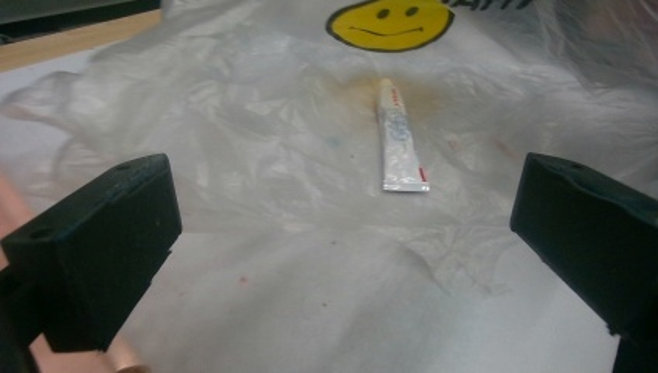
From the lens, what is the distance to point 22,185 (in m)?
0.222

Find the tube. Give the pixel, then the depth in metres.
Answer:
(402,140), 0.276 metres

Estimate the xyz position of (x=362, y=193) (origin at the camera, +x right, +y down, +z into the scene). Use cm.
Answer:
(2.4, 0.5, 24.8)

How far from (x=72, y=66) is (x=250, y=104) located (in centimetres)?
18.6

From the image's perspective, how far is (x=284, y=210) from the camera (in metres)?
0.231

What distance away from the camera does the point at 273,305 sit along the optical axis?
0.188 m

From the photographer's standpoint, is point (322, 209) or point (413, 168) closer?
point (322, 209)

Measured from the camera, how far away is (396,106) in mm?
301

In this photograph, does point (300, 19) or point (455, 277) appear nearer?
point (455, 277)

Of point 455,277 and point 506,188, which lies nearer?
point 455,277

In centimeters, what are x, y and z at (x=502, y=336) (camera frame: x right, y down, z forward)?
(9.7, 8.4, 18.8)

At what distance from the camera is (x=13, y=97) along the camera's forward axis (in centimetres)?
28.6

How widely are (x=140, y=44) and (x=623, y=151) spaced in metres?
0.483

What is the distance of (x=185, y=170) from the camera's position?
0.246 meters

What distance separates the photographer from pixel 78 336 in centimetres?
5.6

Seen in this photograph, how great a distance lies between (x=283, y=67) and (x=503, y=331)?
29.5 centimetres

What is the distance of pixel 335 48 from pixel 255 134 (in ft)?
0.553

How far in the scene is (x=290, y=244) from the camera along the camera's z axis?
0.214 m
